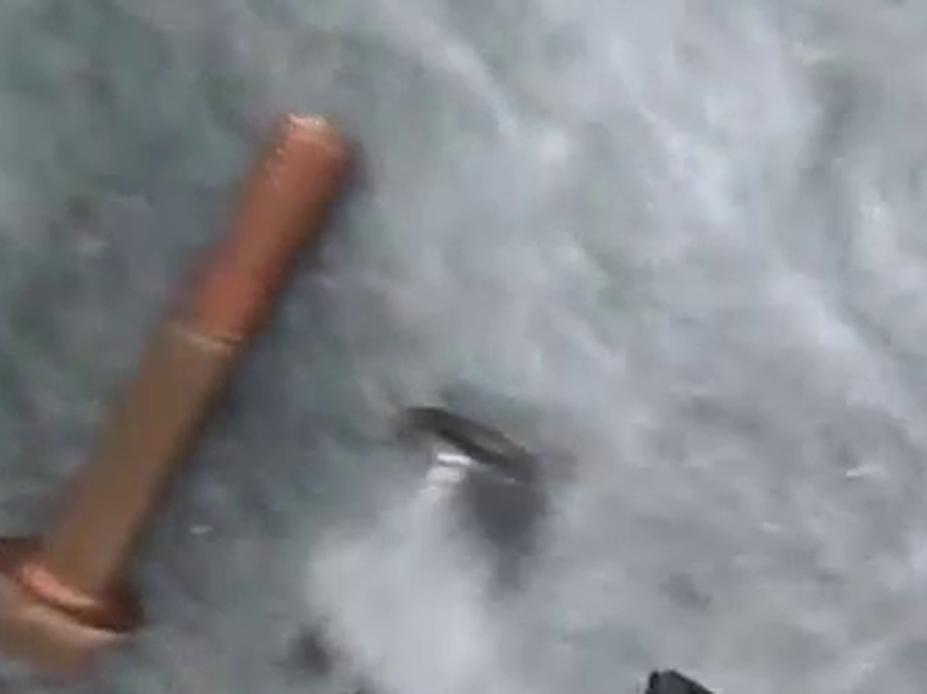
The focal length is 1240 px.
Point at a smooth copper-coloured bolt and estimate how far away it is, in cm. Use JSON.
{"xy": [164, 402], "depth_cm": 15.1}
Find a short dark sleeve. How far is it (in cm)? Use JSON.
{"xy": [469, 463], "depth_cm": 16.0}
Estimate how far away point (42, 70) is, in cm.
15.0
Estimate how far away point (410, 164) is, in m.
0.152
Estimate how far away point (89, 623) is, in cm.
15.6
